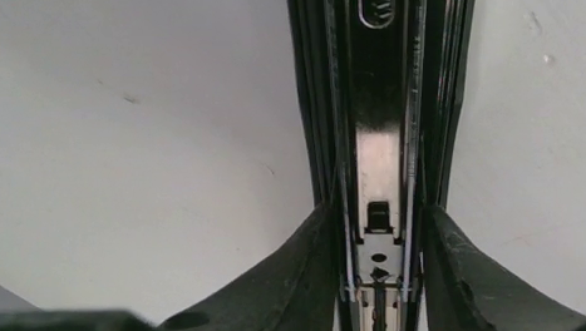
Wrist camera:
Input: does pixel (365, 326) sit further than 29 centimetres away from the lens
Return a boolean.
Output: False
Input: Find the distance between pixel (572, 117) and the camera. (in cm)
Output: 12.4 centimetres.
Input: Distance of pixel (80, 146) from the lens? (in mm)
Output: 197 millimetres.
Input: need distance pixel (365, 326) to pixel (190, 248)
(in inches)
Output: 3.4 inches.
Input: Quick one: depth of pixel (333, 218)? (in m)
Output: 0.131 metres.
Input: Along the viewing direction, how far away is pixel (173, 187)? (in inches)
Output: 7.7 inches.
